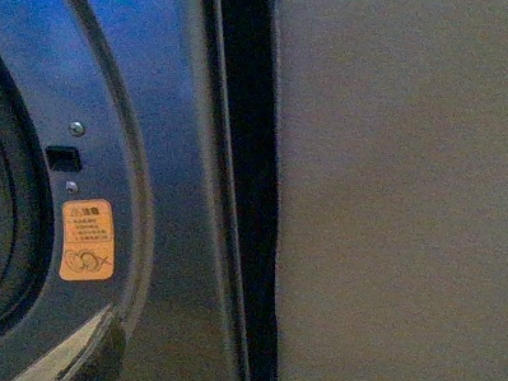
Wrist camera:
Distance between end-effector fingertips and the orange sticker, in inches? Approx. 8.6 inches.
